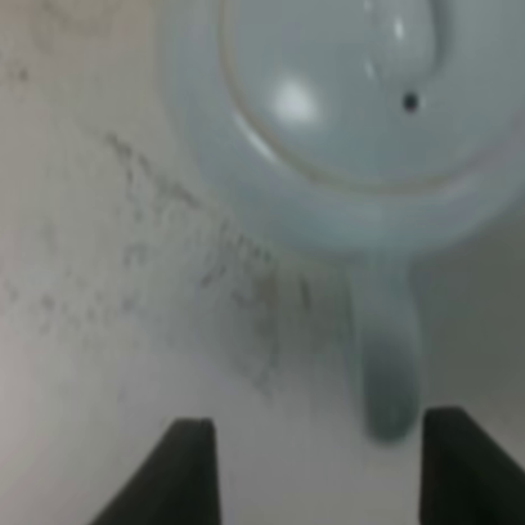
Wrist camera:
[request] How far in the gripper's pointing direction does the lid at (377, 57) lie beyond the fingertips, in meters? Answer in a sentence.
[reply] Depth-wise, along the approach, the lid at (377, 57) lies in front of the fingers by 0.087 m.
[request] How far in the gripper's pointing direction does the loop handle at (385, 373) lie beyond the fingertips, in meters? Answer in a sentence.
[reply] Depth-wise, along the approach, the loop handle at (385, 373) lies in front of the fingers by 0.065 m.
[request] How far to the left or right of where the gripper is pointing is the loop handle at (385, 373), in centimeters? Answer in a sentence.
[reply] The lateral offset of the loop handle at (385, 373) from the gripper fingertips is 2.1 cm to the right.
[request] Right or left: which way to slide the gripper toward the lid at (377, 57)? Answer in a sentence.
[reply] With the gripper as reference, the lid at (377, 57) sits to the right.
